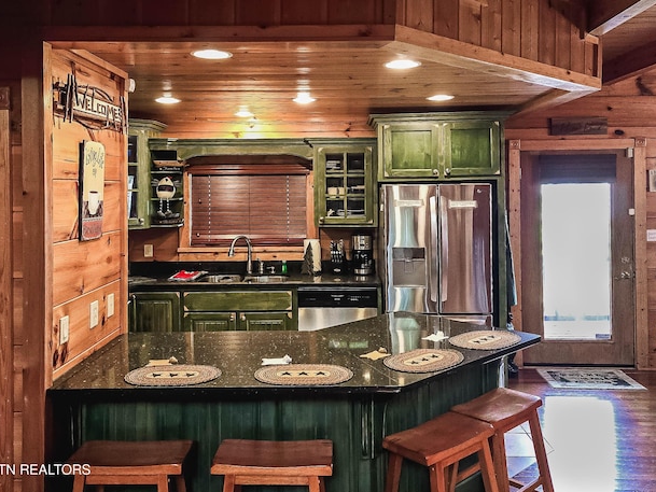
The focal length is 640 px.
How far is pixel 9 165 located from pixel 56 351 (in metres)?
0.76

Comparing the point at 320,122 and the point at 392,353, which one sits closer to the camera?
the point at 392,353

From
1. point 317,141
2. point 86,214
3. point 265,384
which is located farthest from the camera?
point 317,141

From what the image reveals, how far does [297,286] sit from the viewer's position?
5189 mm

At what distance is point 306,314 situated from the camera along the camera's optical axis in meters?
5.18

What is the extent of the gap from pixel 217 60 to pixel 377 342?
1.70 metres

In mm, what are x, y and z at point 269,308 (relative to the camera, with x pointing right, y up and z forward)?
(-474, -509, 5190)

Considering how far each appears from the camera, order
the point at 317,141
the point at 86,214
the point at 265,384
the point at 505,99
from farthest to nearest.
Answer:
the point at 317,141, the point at 505,99, the point at 86,214, the point at 265,384

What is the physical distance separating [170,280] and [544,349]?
350 cm

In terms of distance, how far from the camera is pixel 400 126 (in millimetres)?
5114

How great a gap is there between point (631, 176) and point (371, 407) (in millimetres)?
4436

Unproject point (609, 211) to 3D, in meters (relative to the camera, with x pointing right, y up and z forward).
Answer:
(2.66, 0.33, 6.00)

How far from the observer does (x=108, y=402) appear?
2.55 meters

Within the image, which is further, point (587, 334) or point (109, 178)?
point (587, 334)

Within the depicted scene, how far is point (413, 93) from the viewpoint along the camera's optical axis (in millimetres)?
4422

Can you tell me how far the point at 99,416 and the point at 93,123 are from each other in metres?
1.34

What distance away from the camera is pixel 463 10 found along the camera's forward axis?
2.92 meters

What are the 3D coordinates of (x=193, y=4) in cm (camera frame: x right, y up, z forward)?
(-54, 96, 255)

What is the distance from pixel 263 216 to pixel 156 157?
108cm

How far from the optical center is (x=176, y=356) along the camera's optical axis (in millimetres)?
2918

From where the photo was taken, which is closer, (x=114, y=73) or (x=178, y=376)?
(x=178, y=376)

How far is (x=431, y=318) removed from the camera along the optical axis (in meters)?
3.86

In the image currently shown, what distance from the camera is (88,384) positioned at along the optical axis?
8.20 feet
